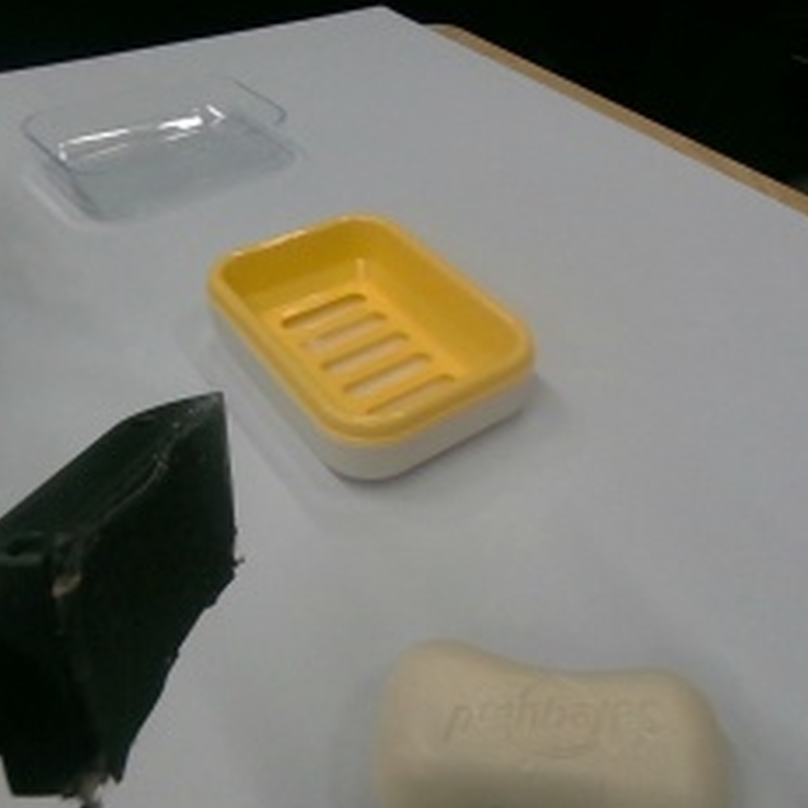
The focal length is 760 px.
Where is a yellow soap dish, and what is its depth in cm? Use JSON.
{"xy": [390, 358], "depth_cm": 32.6}
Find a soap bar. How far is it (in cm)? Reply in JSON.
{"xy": [515, 743], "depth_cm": 18.9}
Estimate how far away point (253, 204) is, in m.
0.43
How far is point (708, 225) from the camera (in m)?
0.45
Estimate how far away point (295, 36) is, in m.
0.64
